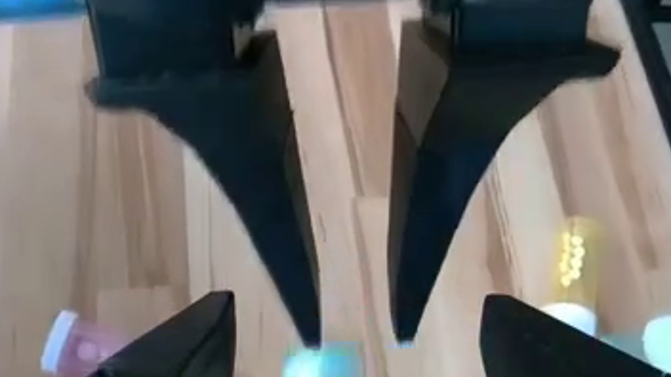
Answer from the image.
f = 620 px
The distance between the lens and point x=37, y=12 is 9.7 cm.
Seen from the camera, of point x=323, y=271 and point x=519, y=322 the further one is point x=323, y=271.
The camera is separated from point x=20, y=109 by 32.3 cm.
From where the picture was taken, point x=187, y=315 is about 9.2 cm away.
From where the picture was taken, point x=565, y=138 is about 40.5 cm away.
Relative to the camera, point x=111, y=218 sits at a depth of 31.1 cm.
